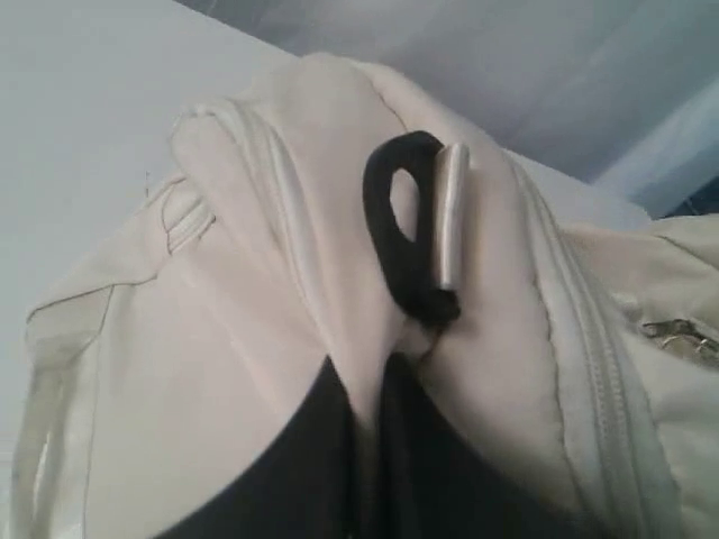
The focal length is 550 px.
Operator: For this image, determine the depth of point (166,152).
Robot: About 15.9 in
Operator: Is the camera closer to point (26,190) than to point (631,224)? Yes or no?
Robot: Yes
Operator: In terms of distance from the camera, does point (139,70) exceed point (309,26)? Yes or no?
Robot: No
Operator: Work out how far point (688,76) is from the camera's viewpoint.
Robot: About 30.6 in
Operator: Report the depth value at point (508,131).
Robot: About 32.2 in
Operator: If you measured straight from point (166,152) to point (139,70) with a ruler, what would you get?
Robot: About 3.6 in
